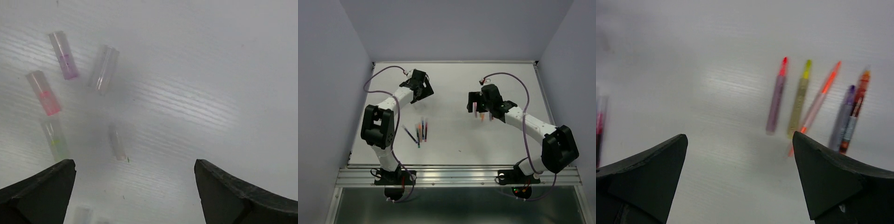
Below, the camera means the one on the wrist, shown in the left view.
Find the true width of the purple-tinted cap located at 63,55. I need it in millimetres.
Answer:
12 millimetres
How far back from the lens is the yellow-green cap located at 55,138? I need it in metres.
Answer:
0.210 metres
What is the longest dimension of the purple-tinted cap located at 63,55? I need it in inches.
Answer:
1.6 inches
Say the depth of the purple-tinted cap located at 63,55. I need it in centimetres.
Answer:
19.3 centimetres
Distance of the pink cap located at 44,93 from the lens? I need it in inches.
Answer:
7.8 inches
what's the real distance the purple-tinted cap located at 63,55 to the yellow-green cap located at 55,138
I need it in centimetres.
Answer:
7.6 centimetres
